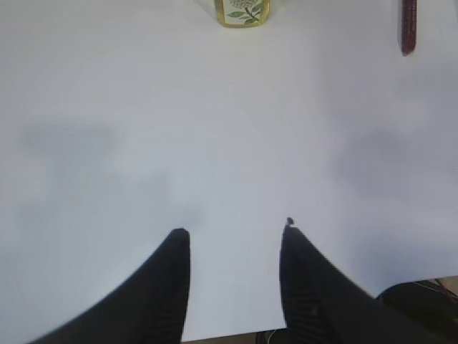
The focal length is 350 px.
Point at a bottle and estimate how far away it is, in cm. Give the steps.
Location: (234, 13)
Endpoints: (217, 13), (268, 13)
Span in the image = 268 - 217 = 51 px
True span ~ 5.6 cm
Distance from the camera = focal length * true span / span in the image = 350 * 5.6 / 51 = 38.4 cm
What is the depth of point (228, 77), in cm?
38.3
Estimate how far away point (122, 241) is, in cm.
34.5
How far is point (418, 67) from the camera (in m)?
0.380
